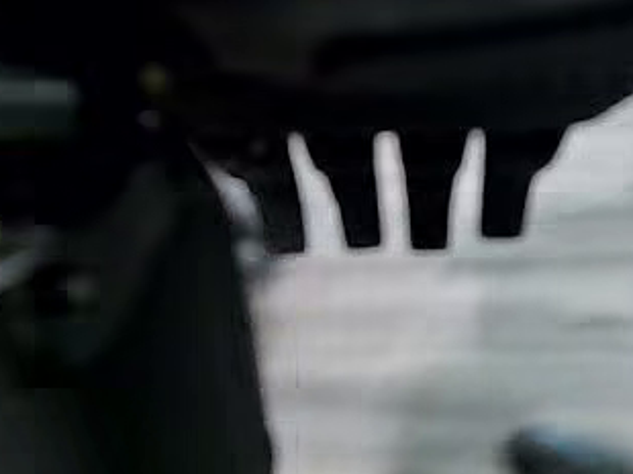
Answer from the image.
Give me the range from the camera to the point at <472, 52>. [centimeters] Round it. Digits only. 5
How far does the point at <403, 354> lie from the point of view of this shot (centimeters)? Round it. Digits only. 62
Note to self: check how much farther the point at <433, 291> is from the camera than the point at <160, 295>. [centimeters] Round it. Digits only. 55
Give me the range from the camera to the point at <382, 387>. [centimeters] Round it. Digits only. 62
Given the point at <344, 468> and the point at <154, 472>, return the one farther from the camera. point at <344, 468>
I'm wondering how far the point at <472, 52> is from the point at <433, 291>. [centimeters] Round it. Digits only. 58
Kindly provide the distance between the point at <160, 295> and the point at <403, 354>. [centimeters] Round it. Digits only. 57
